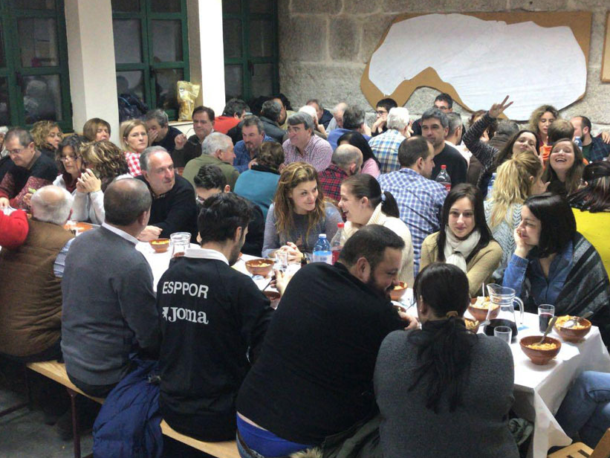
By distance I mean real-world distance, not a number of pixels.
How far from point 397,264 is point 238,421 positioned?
2.89ft

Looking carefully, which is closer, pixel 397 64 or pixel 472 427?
pixel 472 427

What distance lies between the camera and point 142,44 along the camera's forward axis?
883 cm

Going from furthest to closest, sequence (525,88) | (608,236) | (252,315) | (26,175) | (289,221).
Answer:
(525,88), (26,175), (289,221), (608,236), (252,315)

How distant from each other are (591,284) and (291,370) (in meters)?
1.66

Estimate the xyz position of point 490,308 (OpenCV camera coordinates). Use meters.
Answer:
(0.85, 0.37, 3.28)

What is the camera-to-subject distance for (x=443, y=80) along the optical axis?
9054 millimetres

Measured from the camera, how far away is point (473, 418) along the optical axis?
231cm

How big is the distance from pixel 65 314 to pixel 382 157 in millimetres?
3689

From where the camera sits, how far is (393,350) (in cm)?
241

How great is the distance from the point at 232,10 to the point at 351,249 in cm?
781

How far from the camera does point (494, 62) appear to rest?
8.59 metres

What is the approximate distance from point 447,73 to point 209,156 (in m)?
4.23

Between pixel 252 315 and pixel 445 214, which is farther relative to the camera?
pixel 445 214

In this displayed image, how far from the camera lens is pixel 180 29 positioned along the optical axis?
30.1ft

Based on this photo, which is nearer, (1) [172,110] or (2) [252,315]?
(2) [252,315]

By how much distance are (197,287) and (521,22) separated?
6.65 m

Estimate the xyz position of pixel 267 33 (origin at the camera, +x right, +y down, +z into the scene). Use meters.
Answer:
(-0.54, -2.82, 10.50)

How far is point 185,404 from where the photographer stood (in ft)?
10.1

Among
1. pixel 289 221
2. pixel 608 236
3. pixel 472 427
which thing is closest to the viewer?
pixel 472 427

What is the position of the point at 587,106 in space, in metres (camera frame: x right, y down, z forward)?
(3.18, -1.38, 8.00)

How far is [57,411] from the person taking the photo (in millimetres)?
4318

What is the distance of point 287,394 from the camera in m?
2.69
